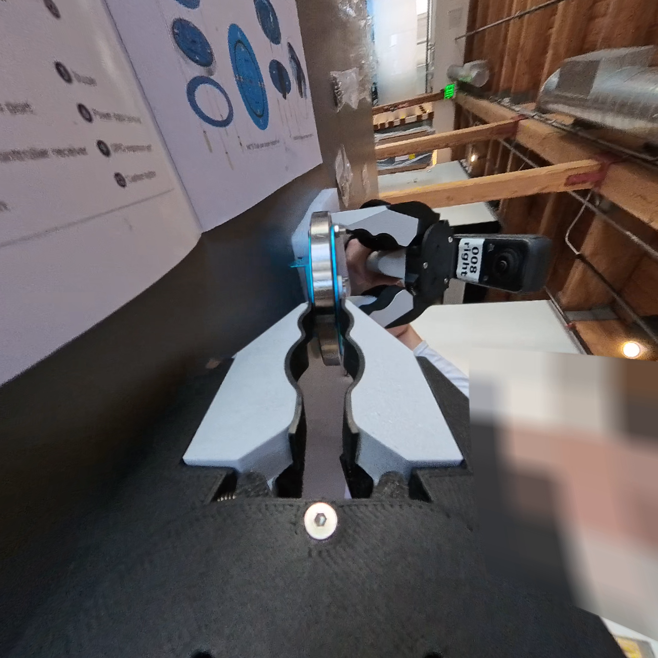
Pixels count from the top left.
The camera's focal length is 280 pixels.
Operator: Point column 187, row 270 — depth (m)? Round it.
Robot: ~0.09 meters.
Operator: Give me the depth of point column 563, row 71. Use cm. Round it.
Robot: ~254 centimeters.
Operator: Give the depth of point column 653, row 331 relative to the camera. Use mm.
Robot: ~2083 millimeters.
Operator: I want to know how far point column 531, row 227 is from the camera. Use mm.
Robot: ~4576 millimeters.
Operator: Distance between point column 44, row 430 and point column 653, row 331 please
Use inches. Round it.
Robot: ~127 inches.
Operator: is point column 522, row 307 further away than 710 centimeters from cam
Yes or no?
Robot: No.
